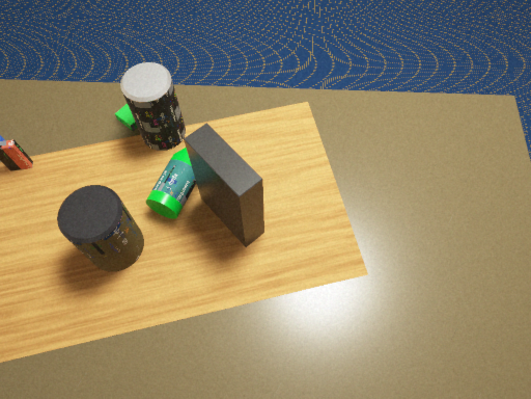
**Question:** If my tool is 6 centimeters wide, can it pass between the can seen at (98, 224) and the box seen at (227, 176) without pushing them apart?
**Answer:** Yes

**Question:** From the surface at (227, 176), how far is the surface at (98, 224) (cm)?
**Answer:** 16

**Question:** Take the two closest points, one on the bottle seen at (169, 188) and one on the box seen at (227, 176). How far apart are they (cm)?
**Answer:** 1

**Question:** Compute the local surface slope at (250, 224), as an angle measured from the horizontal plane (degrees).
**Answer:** 90

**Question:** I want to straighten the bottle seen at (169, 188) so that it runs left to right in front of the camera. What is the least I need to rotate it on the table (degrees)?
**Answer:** 67

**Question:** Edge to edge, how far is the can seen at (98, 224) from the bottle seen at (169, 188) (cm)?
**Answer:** 3

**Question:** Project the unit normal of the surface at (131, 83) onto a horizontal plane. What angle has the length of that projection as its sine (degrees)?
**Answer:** 0

